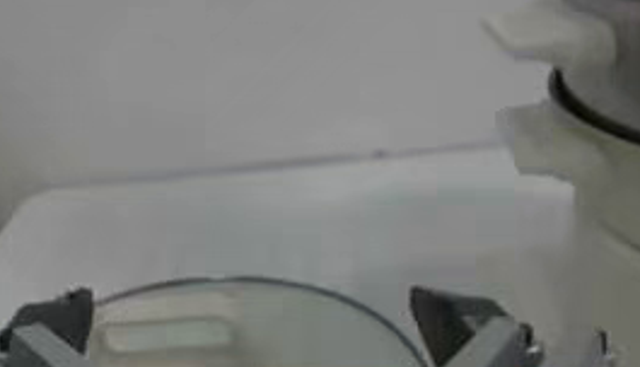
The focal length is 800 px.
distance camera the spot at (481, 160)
~75.2 cm
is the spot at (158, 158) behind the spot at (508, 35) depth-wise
yes
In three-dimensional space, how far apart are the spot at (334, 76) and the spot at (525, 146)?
~35.2 cm
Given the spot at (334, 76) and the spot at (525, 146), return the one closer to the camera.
the spot at (525, 146)
